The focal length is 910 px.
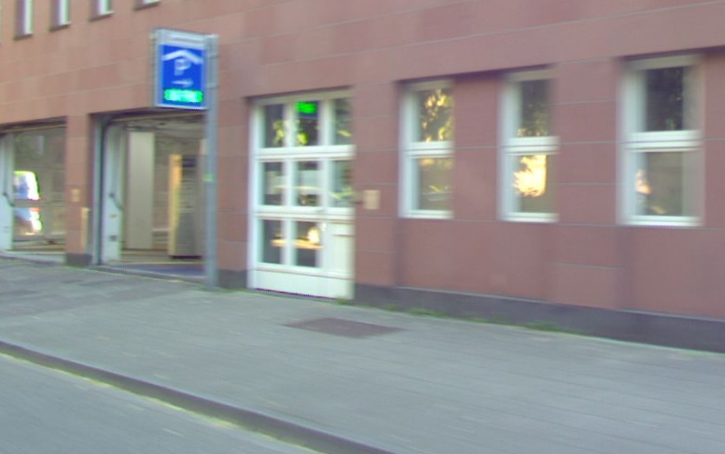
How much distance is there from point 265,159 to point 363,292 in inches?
107

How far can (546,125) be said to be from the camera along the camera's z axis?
365 inches

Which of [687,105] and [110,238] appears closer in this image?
[687,105]

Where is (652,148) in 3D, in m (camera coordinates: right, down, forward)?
(2.61, -0.68, 7.90)

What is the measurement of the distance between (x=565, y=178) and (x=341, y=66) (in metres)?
3.57

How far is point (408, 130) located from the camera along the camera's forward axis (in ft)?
33.8

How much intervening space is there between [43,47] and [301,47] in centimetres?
757

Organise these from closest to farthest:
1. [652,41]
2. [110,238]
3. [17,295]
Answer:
[652,41]
[17,295]
[110,238]

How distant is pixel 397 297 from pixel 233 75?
13.6 ft

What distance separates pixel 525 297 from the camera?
899 cm

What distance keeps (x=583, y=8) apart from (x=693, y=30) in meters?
1.19

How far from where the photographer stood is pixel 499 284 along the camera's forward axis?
9150mm

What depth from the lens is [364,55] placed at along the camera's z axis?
10560mm

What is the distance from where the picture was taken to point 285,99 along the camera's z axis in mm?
12043

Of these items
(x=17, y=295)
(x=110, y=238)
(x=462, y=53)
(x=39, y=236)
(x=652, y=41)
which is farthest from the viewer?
(x=39, y=236)

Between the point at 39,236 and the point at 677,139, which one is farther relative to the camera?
the point at 39,236

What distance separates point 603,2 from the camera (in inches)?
314

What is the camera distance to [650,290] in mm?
7846

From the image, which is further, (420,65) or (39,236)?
(39,236)

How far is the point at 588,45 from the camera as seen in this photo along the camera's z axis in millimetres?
8125

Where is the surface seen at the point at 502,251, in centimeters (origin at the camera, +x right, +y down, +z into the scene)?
(142, 24, 919)

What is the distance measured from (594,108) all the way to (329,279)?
4472 millimetres

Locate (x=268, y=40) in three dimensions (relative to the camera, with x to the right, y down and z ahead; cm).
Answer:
(-119, -235, 1201)
